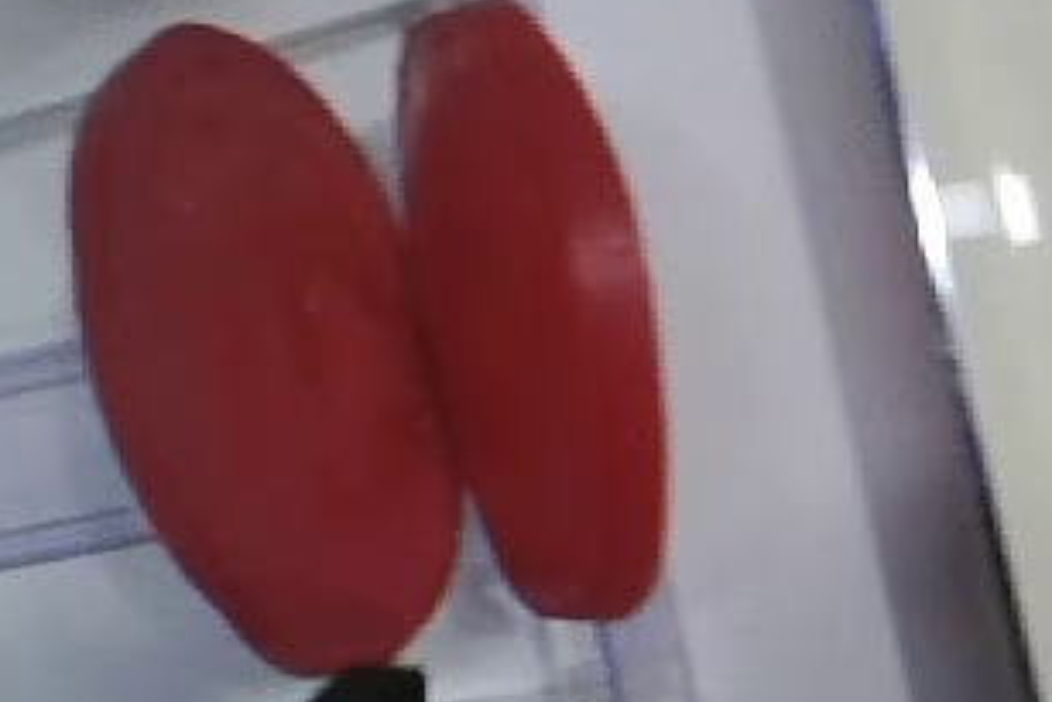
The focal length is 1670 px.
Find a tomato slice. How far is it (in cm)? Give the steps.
Position in the image: (522, 237)
Edges: (475, 0), (599, 618)
Size in pixels = √((599 - 475)² + (618 - 0)²) = 630 px
Actual size ≈ 7.6 cm
Depth = focal length × actual size / size in pixels = 1670 × 7.6 / 630 = 20.1 cm
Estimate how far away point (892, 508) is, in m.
0.249
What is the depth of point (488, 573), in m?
0.264
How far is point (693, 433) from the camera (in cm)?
25.6
